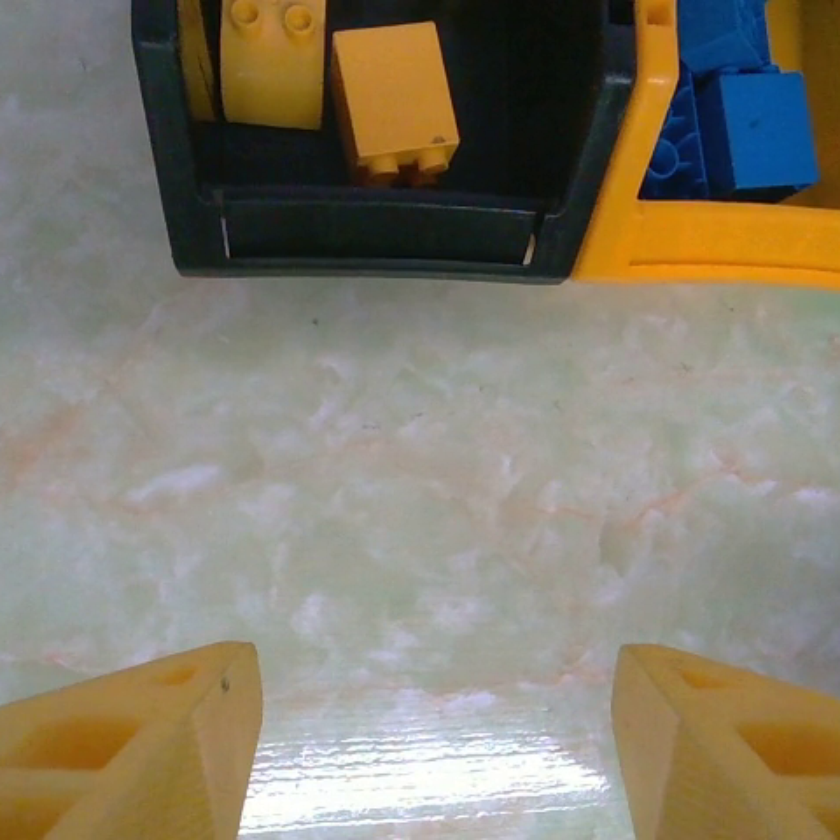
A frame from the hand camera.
Can you tell me if the orange bin at column 744, row 272 is right or left of the black bin at column 375, row 237 in this shot?
Right.

I need the gripper to get away from the black bin at column 375, row 237. In the image, should it go down or up?
Down.

Looking at this image, if the gripper moves 2.2 inches forward, will the fingertips travel beyond the black bin at column 375, row 237?
No.

Is advancing the gripper 2.5 inches too little to take its fingertips up to the orange bin at column 744, row 272?
Yes.

